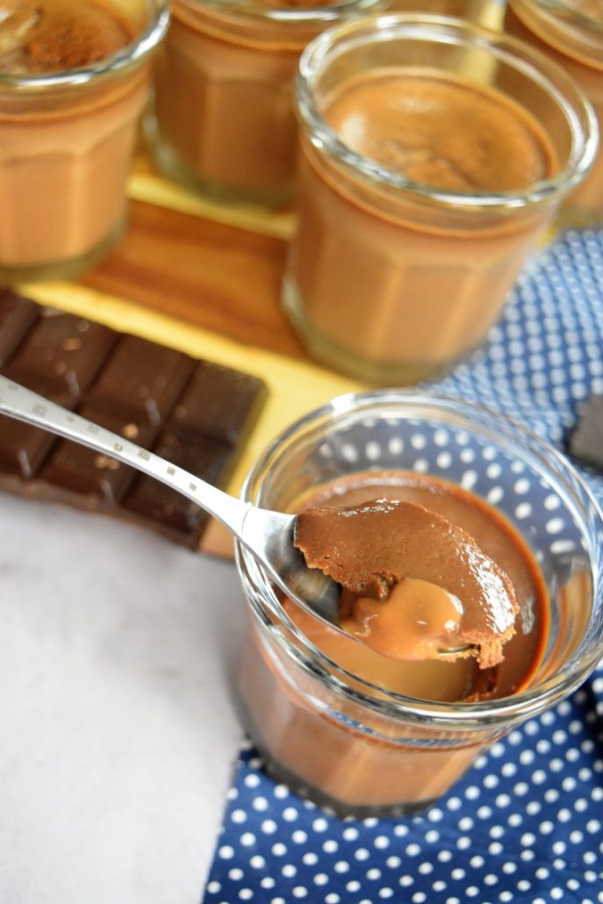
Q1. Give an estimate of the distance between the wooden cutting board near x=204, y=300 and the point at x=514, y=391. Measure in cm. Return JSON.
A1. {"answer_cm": 8.6}

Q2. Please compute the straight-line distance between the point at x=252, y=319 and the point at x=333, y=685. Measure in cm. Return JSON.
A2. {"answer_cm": 14.4}

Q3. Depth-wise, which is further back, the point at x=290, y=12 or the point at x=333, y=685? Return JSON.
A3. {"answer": "point at x=290, y=12"}

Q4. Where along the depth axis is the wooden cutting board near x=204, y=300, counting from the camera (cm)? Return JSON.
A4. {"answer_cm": 41.1}

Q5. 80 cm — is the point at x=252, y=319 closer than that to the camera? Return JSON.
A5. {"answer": true}

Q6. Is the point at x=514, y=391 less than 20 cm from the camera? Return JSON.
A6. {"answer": false}

